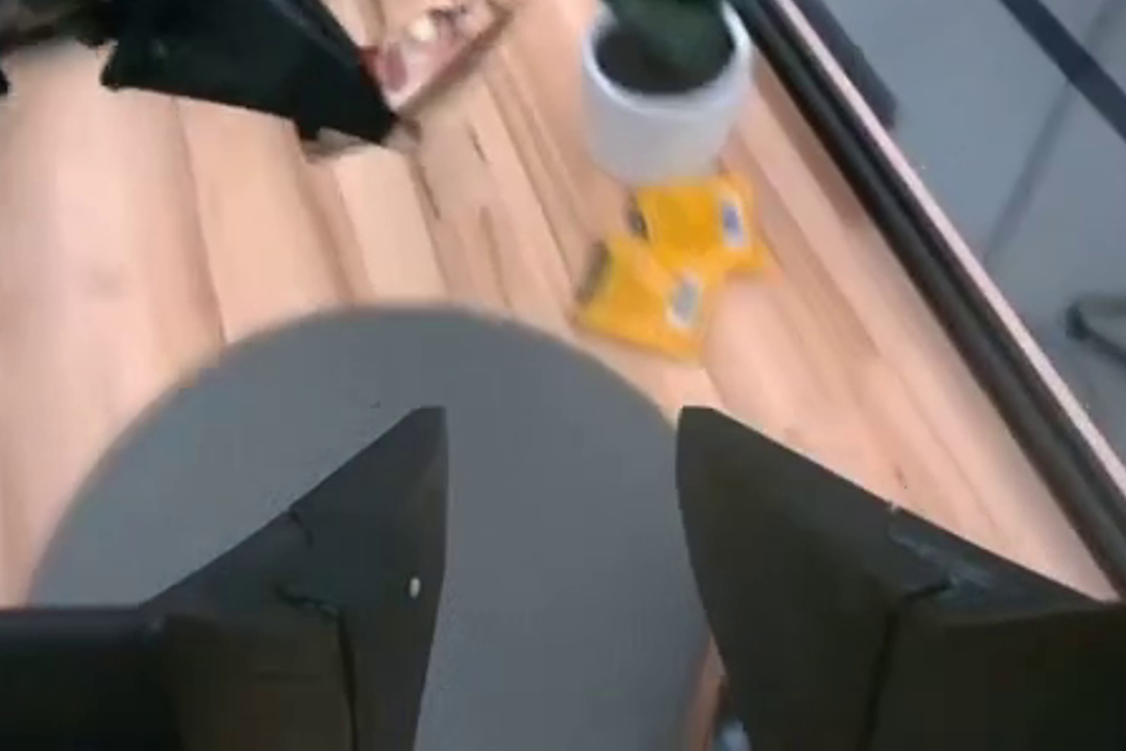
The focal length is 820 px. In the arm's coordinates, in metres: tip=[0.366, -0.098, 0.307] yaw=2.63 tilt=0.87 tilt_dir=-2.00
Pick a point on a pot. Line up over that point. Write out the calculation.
Pot: pixel (656, 132)
Going straight down, the gripper lands at: (580, 664)
Gap right in the image ≈ 0.055 m
Gap up in the image ≈ 0.270 m
Image right, in the arm's axes = (cos(yaw), sin(yaw)) = (cos(2.63), sin(2.63)) = (-0.872, 0.490)
Image up, in the arm's axes = (-sin(yaw), cos(yaw)) = (-0.490, -0.872)
Move = gap right * image right + gap up * image up = 0.055 * (-0.872, 0.490) + 0.270 * (-0.490, -0.872) = (-0.180, -0.208) m
Target = tip + move = (0.366, -0.098) + (-0.180, -0.208) = (0.186, -0.306) m
Length of the move = sqrt((-0.180)^2 + (-0.208)^2) = 0.275 m
Lined up before moving (within 0.02 m)? 0.275 >= 0.02, so no
